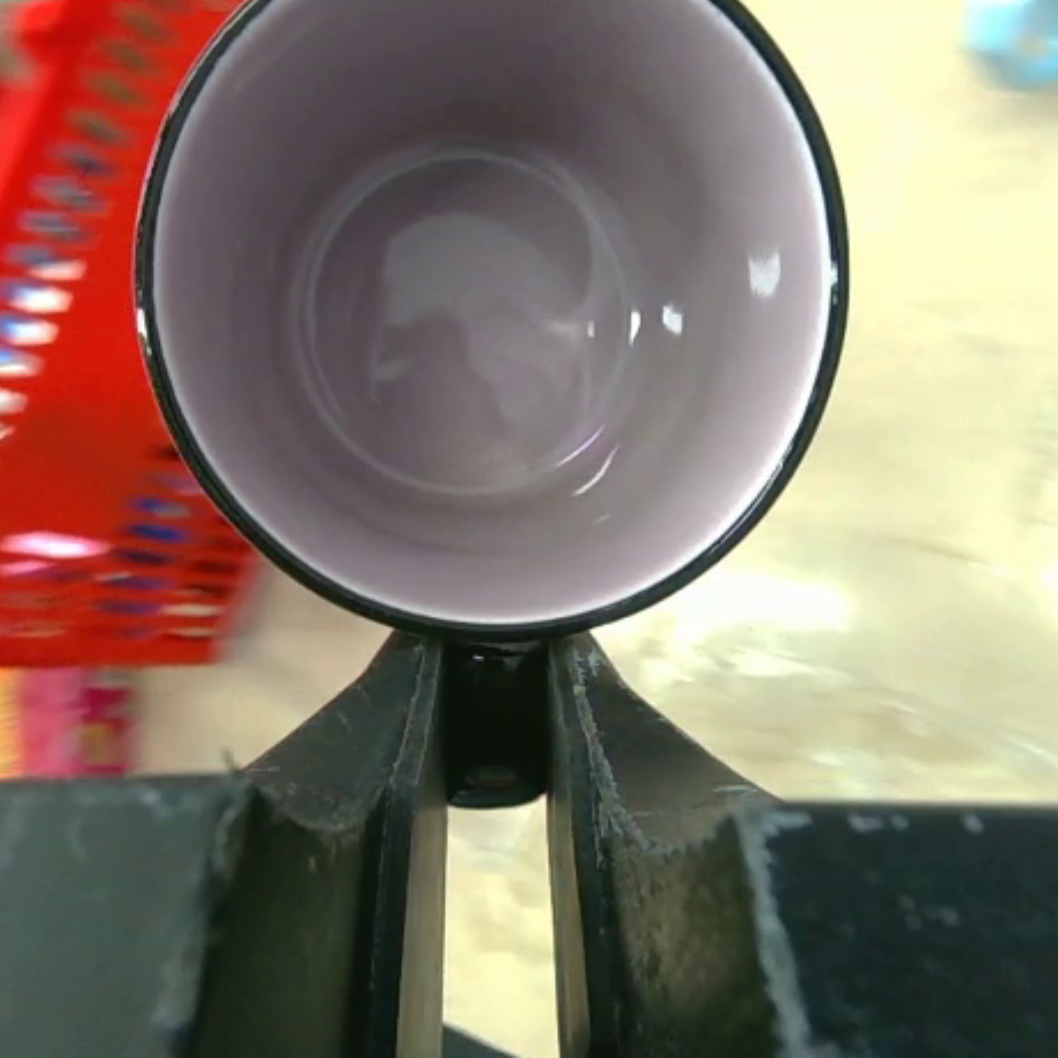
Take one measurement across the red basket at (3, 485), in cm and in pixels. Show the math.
Actual size ≈ 29.5 cm
Edge pixels: (12, 663), (33, 5)
Size in the image = √((33 - 12)² + (663 - 5)²) = 658 px
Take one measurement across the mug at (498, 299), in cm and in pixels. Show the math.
Actual size ≈ 8.8 cm
Edge pixels: (136, 299), (845, 299)
Size in the image = 845 - 136 = 709 px
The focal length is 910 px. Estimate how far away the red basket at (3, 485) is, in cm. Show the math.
Distance from the camera = focal length × actual size / size in the image = 910 × 29.5 / 658 = 40.8 cm
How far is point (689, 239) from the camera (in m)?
0.136
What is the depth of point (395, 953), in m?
0.065
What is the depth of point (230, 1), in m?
0.408
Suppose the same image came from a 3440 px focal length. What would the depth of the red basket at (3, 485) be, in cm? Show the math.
Distance from the camera = focal length × actual size / size in the image = 3440 × 29.5 / 658 = 154.2 cm
